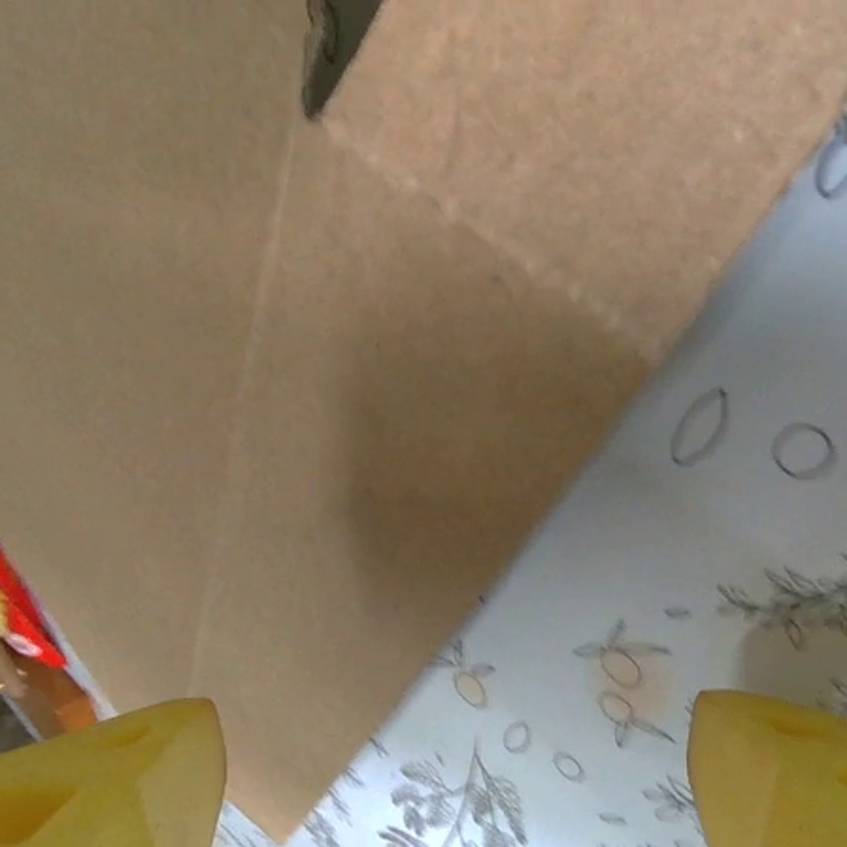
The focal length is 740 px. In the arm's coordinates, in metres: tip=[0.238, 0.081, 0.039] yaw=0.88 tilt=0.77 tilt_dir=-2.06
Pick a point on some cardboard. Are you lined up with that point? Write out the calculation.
Cardboard: pixel (274, 283)
Going straight down, the gripper lands at: (583, 615)
Error right in the picture ≈ -0.058 m
Error up in the picture ≈ 0.039 m
Picture right, in the arm's axes = (cos(yaw), sin(yaw)) = (cos(0.88), sin(0.88)) = (0.637, 0.771)
Picture up, in the arm's axes = (-sin(yaw), cos(yaw)) = (-0.771, 0.637)
Move = error right * picture right + error up * picture up = -0.058 * (0.637, 0.771) + 0.039 * (-0.771, 0.637) = (-0.067, -0.020) m
New position = tip + move = (0.238, 0.081) + (-0.067, -0.020) = (0.171, 0.061) m
Length of the move = sqrt((-0.067)^2 + (-0.020)^2) = 0.070 m
Lined up (within 0.02 m)? 0.070 >= 0.02, so no
